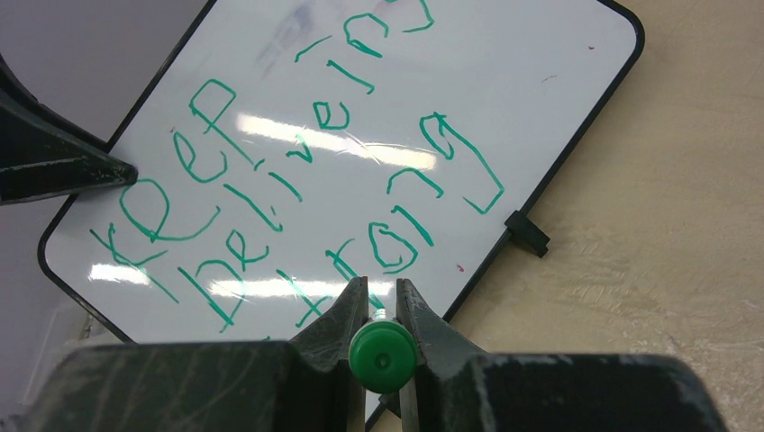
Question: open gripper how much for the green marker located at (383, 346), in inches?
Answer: 0.5 in

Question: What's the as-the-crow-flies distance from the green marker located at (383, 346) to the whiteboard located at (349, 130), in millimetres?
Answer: 243 mm

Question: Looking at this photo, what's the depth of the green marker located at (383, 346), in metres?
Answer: 0.077 m

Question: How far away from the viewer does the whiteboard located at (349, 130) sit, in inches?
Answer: 11.8 in

